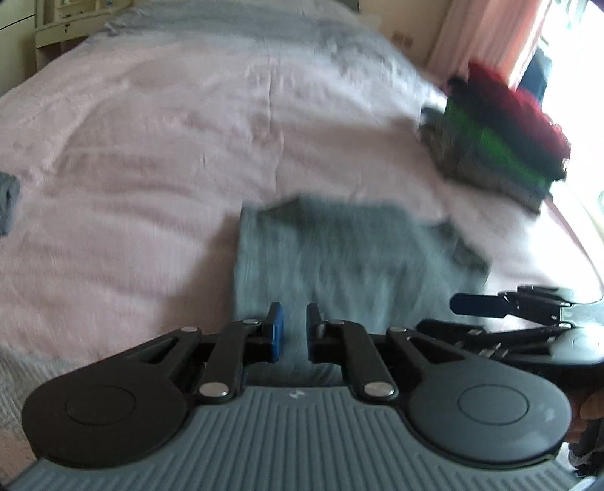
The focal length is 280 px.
The pink bed @ (151, 132) or the surface at (281, 233), which one's closer?
The surface at (281, 233).

Depth reading at the grey garment @ (340, 257)? No need to be exact.
Approx. 0.23 metres.

Need to know if the surface at (496, 54) is further from the camera than the surface at (386, 193).
Yes.

